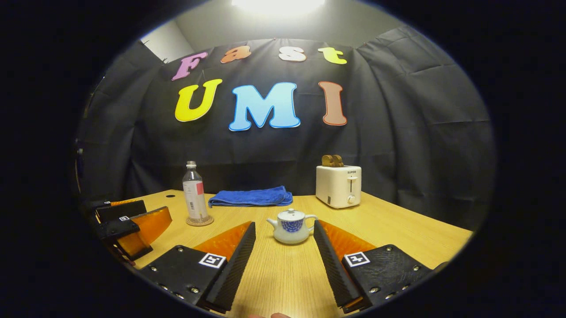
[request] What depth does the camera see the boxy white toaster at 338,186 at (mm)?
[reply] 432
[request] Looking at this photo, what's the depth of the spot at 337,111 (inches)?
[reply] 26.6
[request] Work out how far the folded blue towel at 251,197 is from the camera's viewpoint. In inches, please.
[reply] 21.4
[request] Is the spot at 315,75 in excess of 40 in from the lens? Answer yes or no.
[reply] No.
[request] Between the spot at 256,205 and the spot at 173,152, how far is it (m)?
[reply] 0.600
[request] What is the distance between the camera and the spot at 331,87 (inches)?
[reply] 26.5
